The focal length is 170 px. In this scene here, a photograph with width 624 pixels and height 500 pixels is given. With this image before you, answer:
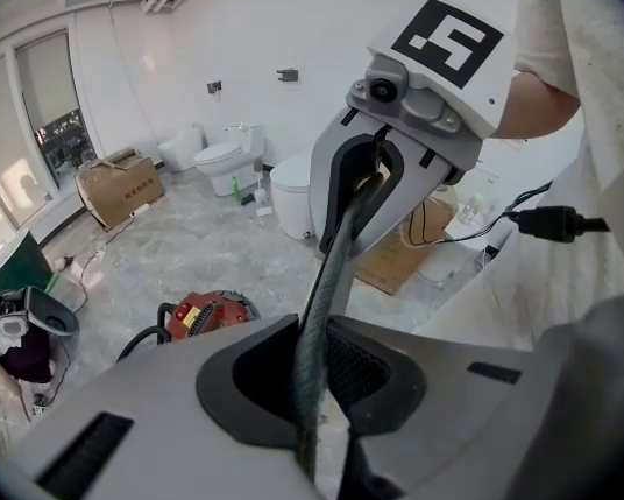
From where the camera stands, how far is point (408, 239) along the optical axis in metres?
0.71

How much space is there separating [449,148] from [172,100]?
3617 millimetres

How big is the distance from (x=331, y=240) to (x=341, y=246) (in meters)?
0.02

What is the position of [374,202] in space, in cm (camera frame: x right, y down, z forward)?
(4.4, -3.3, 11.6)

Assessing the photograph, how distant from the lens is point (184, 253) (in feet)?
3.71

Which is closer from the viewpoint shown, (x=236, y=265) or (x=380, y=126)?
(x=380, y=126)

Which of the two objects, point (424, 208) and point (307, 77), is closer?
point (424, 208)

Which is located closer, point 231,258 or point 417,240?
point 417,240

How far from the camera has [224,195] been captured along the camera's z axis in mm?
1642

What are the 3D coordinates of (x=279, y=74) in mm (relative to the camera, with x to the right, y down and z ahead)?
(-288, -1641, 1161)

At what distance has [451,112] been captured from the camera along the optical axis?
79 mm

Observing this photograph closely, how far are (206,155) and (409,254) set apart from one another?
171.8 cm

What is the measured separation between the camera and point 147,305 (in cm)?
83.7

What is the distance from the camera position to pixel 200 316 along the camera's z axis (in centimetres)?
42.7

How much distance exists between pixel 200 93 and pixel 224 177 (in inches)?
62.54

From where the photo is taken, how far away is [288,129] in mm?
1556

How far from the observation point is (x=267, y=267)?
111.9cm

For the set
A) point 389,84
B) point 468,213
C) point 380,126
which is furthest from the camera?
point 468,213

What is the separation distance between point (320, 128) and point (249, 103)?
3.069ft

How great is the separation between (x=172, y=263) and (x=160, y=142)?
2.48m

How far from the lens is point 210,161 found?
4.155 ft

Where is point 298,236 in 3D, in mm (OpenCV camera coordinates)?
(-96, -99, 1247)

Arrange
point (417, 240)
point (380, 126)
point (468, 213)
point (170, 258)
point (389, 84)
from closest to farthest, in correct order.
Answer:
point (389, 84) → point (380, 126) → point (417, 240) → point (468, 213) → point (170, 258)
